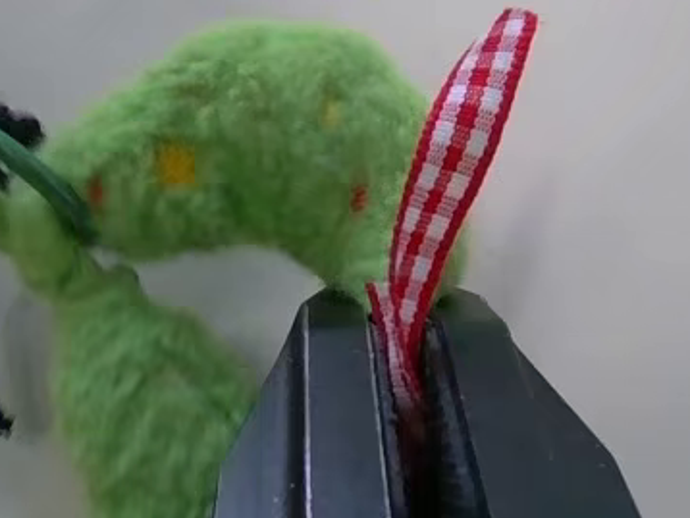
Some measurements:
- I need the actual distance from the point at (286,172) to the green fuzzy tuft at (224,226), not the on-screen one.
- 1.1 cm
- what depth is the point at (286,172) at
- 9.3 cm
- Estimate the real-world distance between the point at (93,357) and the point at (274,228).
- 2.7 cm
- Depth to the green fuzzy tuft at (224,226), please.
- 9.7 cm
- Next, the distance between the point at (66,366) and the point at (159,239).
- 1.9 cm
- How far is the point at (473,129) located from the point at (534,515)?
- 3.5 cm
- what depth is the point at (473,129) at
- 7.4 cm
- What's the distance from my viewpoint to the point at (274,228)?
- 9.7 cm
